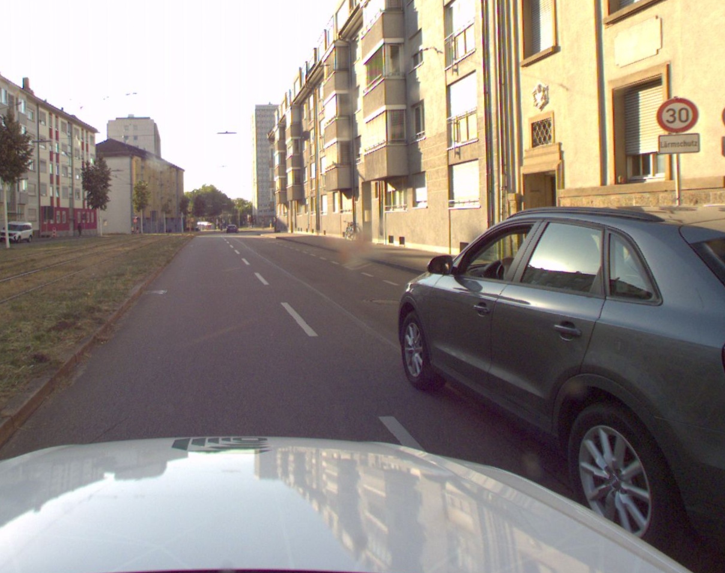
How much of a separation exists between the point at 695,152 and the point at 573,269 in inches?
355

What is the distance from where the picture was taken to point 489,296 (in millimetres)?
4133

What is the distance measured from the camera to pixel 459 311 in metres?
4.48

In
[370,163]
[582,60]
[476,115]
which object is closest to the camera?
[582,60]

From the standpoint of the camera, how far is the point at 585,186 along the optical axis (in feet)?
46.7

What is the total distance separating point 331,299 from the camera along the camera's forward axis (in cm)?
1080

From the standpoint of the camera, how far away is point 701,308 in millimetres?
2716

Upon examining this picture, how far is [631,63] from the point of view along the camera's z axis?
12742 mm

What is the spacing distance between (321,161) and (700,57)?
33.9 m

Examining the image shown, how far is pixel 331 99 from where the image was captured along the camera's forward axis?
1364 inches

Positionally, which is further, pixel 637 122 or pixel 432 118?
pixel 432 118

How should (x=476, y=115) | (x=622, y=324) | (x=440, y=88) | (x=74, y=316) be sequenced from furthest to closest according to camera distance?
1. (x=440, y=88)
2. (x=476, y=115)
3. (x=74, y=316)
4. (x=622, y=324)

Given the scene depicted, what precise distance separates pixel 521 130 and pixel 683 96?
5.91 m

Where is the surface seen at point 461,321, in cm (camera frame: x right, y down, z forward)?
(63, 22, 443)

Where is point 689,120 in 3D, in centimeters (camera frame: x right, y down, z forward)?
(519, -280, 1114)

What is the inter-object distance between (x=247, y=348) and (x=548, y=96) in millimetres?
11718

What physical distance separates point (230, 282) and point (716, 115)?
373 inches

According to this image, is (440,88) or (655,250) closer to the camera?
(655,250)

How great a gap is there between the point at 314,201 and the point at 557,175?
3336 cm

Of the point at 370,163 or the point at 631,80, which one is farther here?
the point at 370,163

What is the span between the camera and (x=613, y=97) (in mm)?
13268

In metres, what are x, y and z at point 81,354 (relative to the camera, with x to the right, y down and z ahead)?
(-3.12, 0.79, 6.09)

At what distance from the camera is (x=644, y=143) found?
13.0 m
